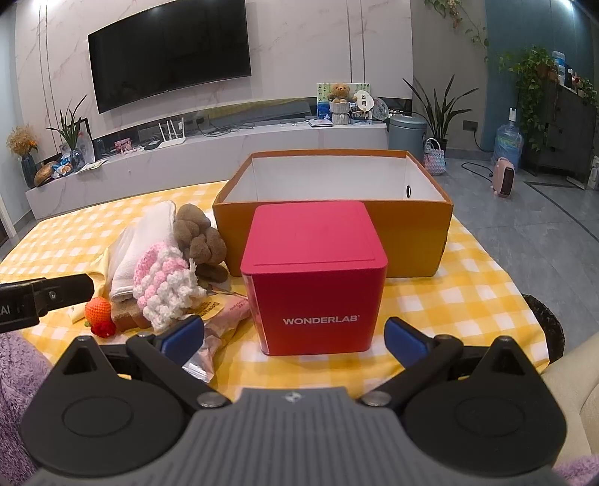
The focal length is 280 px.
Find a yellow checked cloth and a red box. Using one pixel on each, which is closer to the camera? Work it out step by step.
Yellow checked cloth: at (473, 301), depth ≈ 31.1 cm
Red box: at (315, 260), depth ≈ 22.2 cm
Comparison: 22.2 < 31.1
Closer: red box
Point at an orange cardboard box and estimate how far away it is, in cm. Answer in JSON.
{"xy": [408, 208], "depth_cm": 30.1}
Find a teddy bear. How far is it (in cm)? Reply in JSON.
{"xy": [200, 243], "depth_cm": 31.5}
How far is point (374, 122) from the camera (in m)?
1.752
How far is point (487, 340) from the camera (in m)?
0.258
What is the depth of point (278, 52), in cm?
154.9
